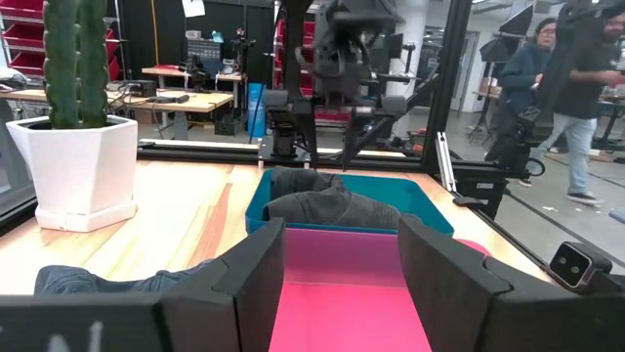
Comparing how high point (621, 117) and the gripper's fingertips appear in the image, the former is higher.
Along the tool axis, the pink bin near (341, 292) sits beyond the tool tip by 20.8 centimeters.
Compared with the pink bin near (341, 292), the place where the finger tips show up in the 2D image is higher.
